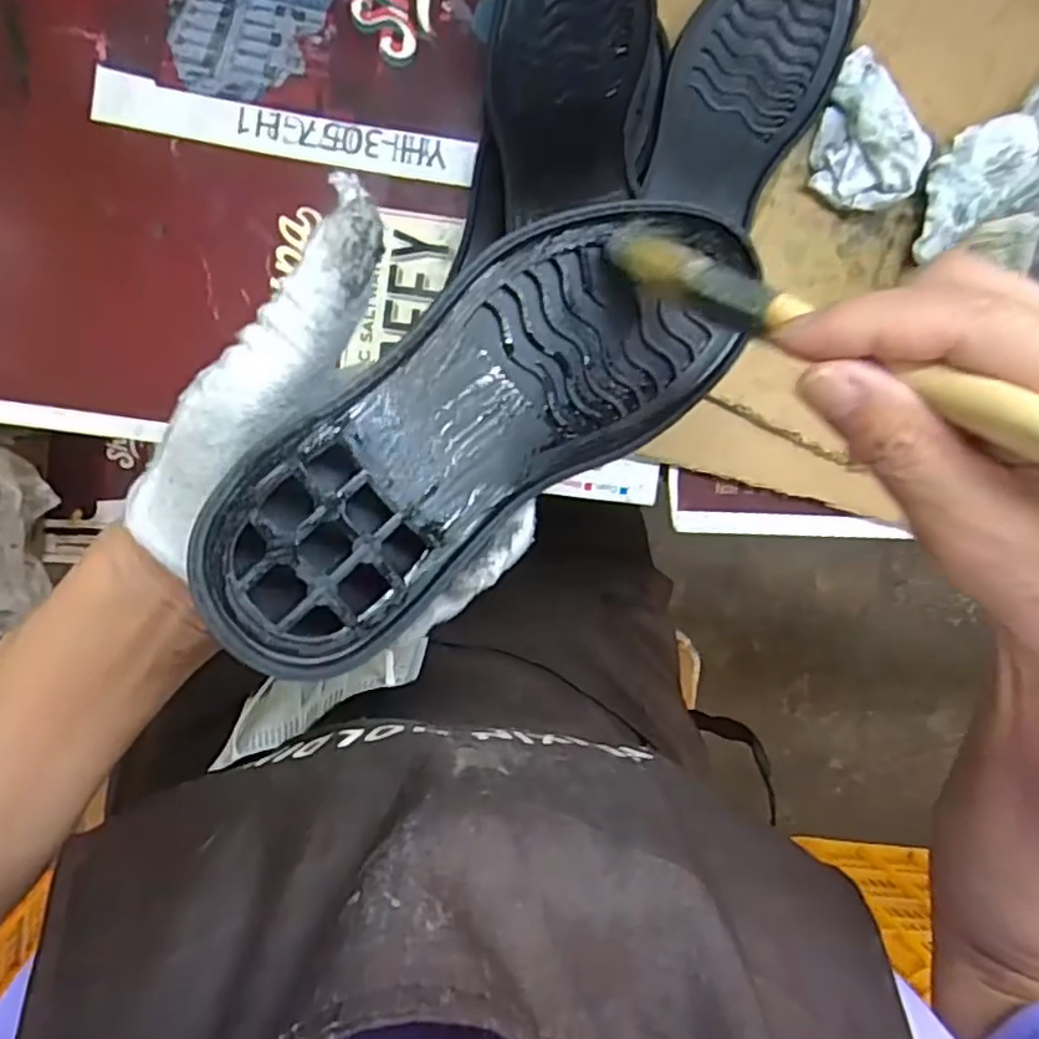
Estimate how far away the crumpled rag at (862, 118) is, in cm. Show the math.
Endpoints: (867, 45), (867, 212)
Physical size ≈ 8.1 cm
Size in the image = 212 - 45 = 167 px
Focal length ≈ 730 px
Depth = focal length · physical size / size in the image = 730 · 8.1 / 167 = 35.4 cm
